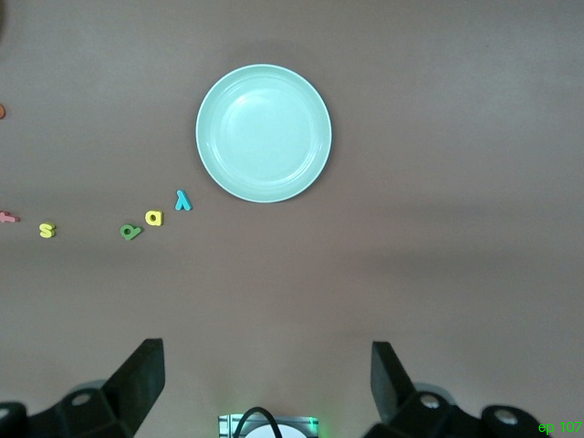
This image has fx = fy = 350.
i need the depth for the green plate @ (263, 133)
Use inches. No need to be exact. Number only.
21
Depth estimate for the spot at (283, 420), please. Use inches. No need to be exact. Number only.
27
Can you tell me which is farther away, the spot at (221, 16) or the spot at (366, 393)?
spot at (366, 393)
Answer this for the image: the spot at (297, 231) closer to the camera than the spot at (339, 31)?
No
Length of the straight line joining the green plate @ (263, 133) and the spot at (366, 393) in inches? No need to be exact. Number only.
20
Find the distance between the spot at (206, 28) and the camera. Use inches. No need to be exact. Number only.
20
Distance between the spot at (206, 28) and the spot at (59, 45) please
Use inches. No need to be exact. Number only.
9
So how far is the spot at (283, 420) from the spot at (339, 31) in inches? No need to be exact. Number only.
27
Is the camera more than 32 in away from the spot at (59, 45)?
No
